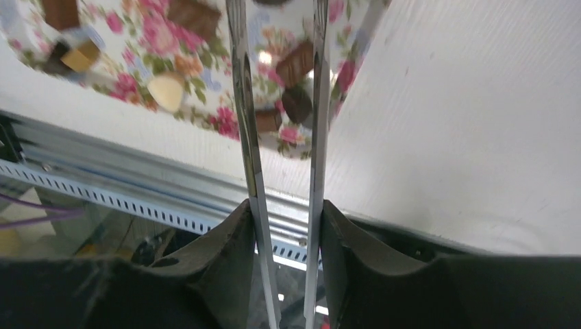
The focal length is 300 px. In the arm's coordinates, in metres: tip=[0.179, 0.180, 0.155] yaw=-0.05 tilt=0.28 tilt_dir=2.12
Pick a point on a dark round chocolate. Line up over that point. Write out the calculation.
Dark round chocolate: pixel (297, 103)
Where the gripper would land: (312, 100)
Error right in the picture ≈ -0.012 m
Error up in the picture ≈ -0.001 m
Picture right, in the arm's axes = (cos(yaw), sin(yaw)) = (cos(-0.05), sin(-0.05)) = (0.999, -0.050)
Picture up, in the arm's axes = (-sin(yaw), cos(yaw)) = (0.050, 0.999)
Move = error right * picture right + error up * picture up = -0.012 * (0.999, -0.050) + (-0.001) * (0.050, 0.999) = (-0.012, 0.000) m
Goal = tip + move = (0.179, 0.180) + (-0.012, 0.000) = (0.167, 0.180) m
Length of the move = sqrt((-0.012)^2 + 0.000^2) = 0.012 m
Lined up before the move (within 0.02 m)? 0.012 < 0.02, so yes
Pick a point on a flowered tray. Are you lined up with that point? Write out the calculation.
Flowered tray: pixel (148, 47)
Where the gripper would land: (312, 100)
Error right in the picture ≈ -0.145 m
Error up in the picture ≈ 0.034 m
Picture right, in the arm's axes = (cos(yaw), sin(yaw)) = (cos(-0.05), sin(-0.05)) = (0.999, -0.050)
Picture up, in the arm's axes = (-sin(yaw), cos(yaw)) = (0.050, 0.999)
Move = error right * picture right + error up * picture up = -0.145 * (0.999, -0.050) + 0.034 * (0.050, 0.999) = (-0.143, 0.041) m
Goal = tip + move = (0.179, 0.180) + (-0.143, 0.041) = (0.036, 0.221) m
Length of the move = sqrt((-0.143)^2 + 0.041^2) = 0.149 m
Lined up (within 0.02 m)? 0.149 >= 0.02, so no
